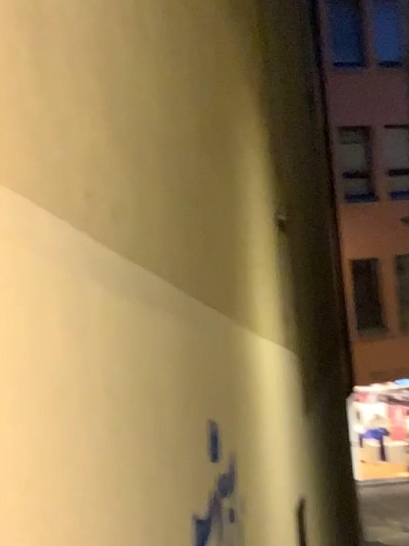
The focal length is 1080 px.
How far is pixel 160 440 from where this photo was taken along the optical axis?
9.70ft

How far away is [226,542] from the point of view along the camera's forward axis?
3690 mm

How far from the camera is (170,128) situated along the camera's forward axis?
11.4ft

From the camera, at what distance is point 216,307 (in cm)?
406

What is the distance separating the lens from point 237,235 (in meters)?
4.74

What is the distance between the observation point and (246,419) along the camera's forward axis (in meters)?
4.42

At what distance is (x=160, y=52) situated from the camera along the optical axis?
133 inches

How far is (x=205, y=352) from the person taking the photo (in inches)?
147
